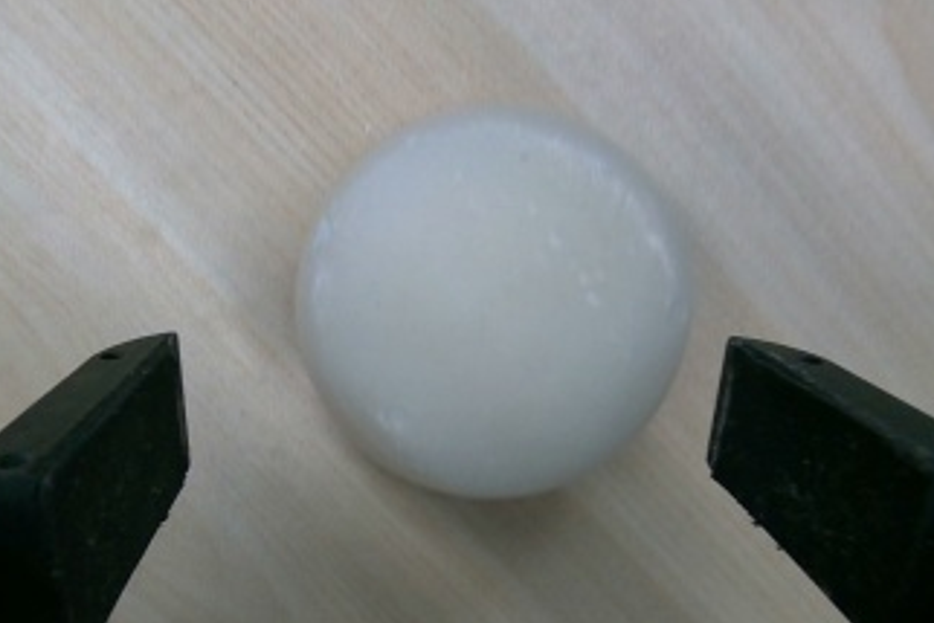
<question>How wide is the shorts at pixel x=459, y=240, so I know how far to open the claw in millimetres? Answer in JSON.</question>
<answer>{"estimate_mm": null}</answer>
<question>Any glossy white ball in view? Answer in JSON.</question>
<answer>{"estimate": true}</answer>
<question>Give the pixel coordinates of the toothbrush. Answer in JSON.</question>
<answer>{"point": null}</answer>
